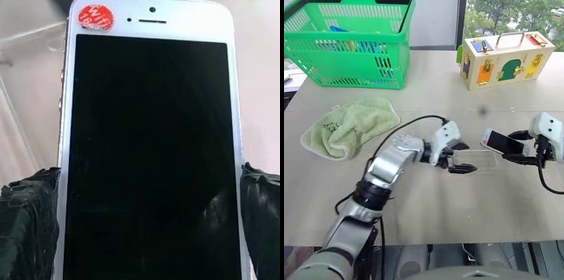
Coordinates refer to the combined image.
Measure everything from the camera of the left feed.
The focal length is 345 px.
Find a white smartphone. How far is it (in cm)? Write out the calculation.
Location: (148, 182)
Edge pixels: (61, 180), (239, 180)
Apparent span = 239 - 61 = 178 px
Physical span ~ 5.2 cm
Depth = focal length * physical span / apparent span = 345 * 5.2 / 178 = 10.1 cm
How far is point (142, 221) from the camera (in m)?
0.097
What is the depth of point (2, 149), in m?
0.177
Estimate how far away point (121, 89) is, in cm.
10.9
